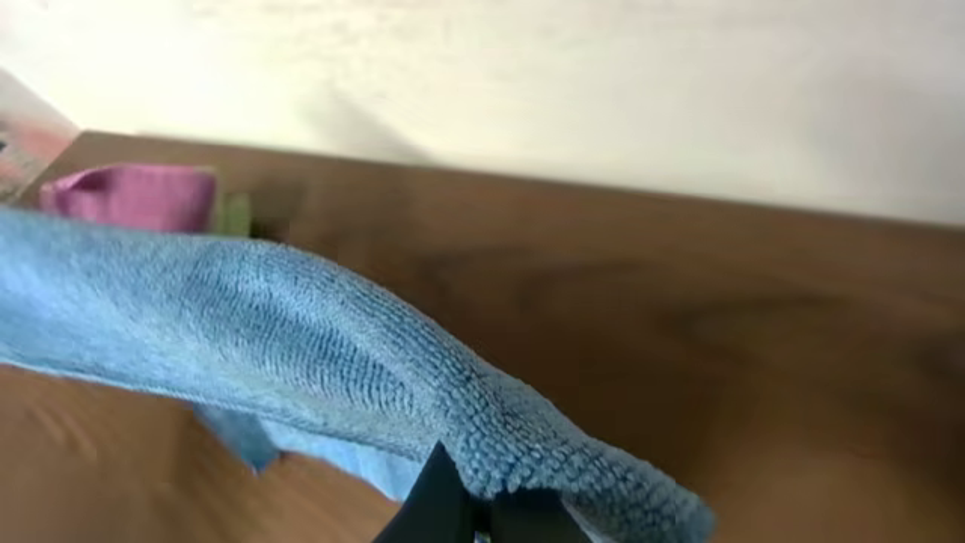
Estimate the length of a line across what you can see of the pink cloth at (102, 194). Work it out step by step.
Real size: about 14.7 cm
Edges: (41, 192), (213, 200)
Apparent size = sqrt((213 - 41)^2 + (200 - 192)^2) = 172 px
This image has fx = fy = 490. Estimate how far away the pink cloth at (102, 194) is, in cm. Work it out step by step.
Distance from the camera = focal length * real size / apparent size = 490 * 14.7 / 172 = 41.9 cm
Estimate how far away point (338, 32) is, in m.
0.42
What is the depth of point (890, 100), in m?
0.27
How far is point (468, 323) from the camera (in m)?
0.37
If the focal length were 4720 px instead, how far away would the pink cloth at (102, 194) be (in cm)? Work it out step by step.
Distance from the camera = focal length * real size / apparent size = 4720 * 14.7 / 172 = 403.4 cm
